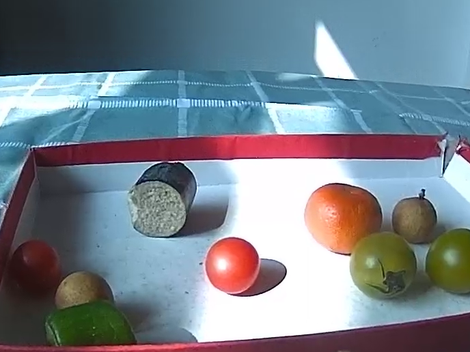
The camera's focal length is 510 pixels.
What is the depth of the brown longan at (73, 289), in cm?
22.1
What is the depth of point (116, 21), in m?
1.166
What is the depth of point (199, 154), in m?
0.336
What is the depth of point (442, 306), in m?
0.232
